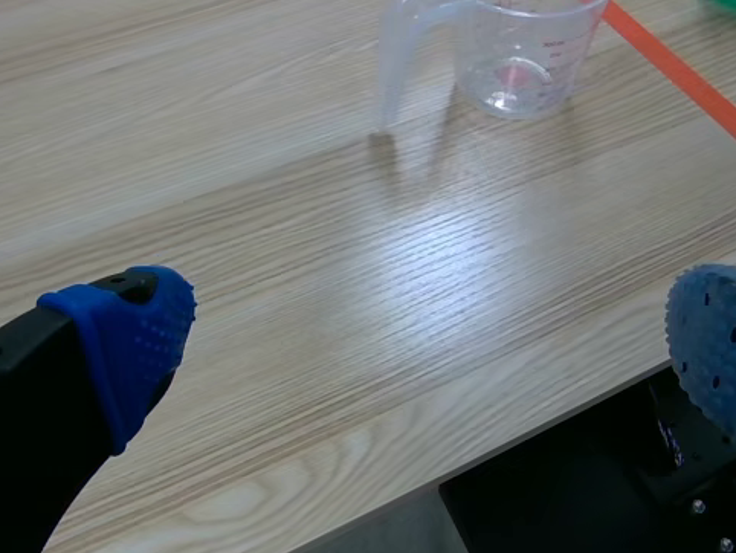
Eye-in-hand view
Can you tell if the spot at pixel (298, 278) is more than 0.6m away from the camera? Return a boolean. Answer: false
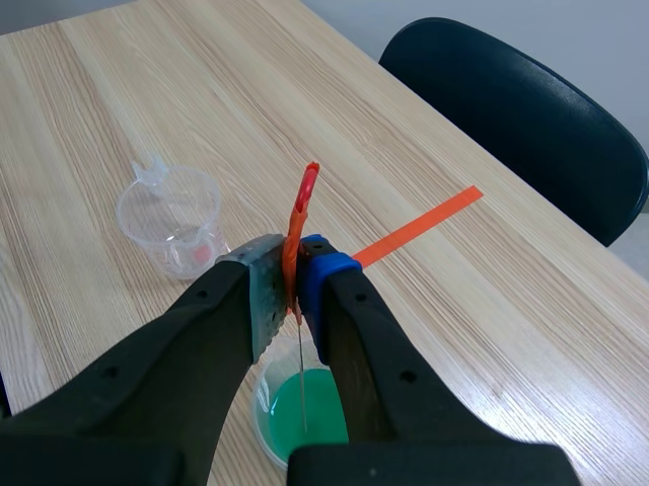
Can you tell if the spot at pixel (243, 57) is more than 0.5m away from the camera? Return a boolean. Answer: true
